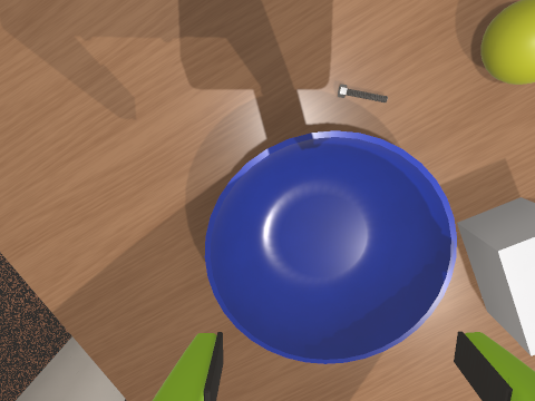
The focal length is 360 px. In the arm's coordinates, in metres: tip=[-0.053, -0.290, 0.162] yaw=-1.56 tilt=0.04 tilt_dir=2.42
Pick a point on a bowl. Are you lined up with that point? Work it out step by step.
Bowl: at (330, 247)
Where the gripper would land: (310, 225)
Gap right in the image ≈ 0.013 m
Gap up in the image ≈ -0.015 m
Image right, in the arm's axes = (cos(yaw), sin(yaw)) = (cos(-1.56), sin(-1.56)) = (0.011, -1.000)
Image up, in the arm's axes = (-sin(yaw), cos(yaw)) = (1.000, 0.011)
Move = gap right × image right + gap up × image up = 0.013 × (0.011, -1.000) + (-0.015) × (1.000, 0.011) = (-0.015, -0.013) m
New position = tip + move = (-0.053, -0.290) + (-0.015, -0.013) = (-0.068, -0.303) m
Length of the move = √((-0.015)² + (-0.013)²) = 0.01985 m
Lined up (within 0.02 m)? 0.01985 < 0.02, so yes
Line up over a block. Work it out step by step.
Block: at (533, 274)
Where the gripper would land: (310, 225)
Gap right in the image ≈ 0.112 m
Gap up in the image ≈ -0.012 m
Image right, in the arm's axes = (cos(yaw), sin(yaw)) = (cos(-1.56), sin(-1.56)) = (0.011, -1.000)
Image up, in the arm's axes = (-sin(yaw), cos(yaw)) = (1.000, 0.011)
Move = gap right × image right + gap up × image up = 0.112 × (0.011, -1.000) + (-0.012) × (1.000, 0.011) = (-0.011, -0.112) m
New position = tip + move = (-0.053, -0.290) + (-0.011, -0.112) = (-0.064, -0.402) m
Length of the move = √((-0.011)² + (-0.112)²) = 0.113 m
Lined up to begin with (within 0.02 m)? 0.113 ≥ 0.02, so no
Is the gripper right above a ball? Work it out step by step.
Ball: at (529, 40)
Where the gripper would land: (310, 225)
Gap right in the image ≈ 0.093 m
Gap up in the image ≈ 0.100 m
Image right, in the arm's axes = (cos(yaw), sin(yaw)) = (cos(-1.56), sin(-1.56)) = (0.011, -1.000)
Image up, in the arm's axes = (-sin(yaw), cos(yaw)) = (1.000, 0.011)
Move = gap right × image right + gap up × image up = 0.093 × (0.011, -1.000) + 0.100 × (1.000, 0.011) = (0.101, -0.092) m
New position = tip + move = (-0.053, -0.290) + (0.101, -0.092) = (0.048, -0.382) m
Length of the move = √(0.101² + (-0.092)²) = 0.137 m
Lined up (within 0.02 m)? 0.137 ≥ 0.02, so no
